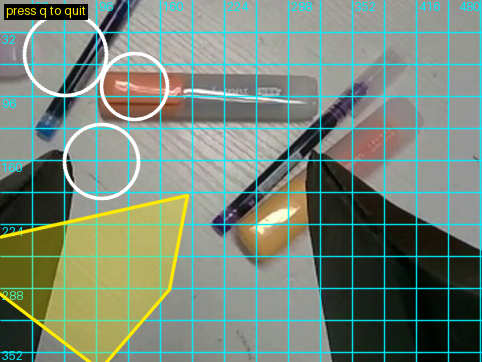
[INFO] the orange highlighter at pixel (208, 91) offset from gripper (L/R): 3 millimetres to the right
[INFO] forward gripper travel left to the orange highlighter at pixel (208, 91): 118 millimetres
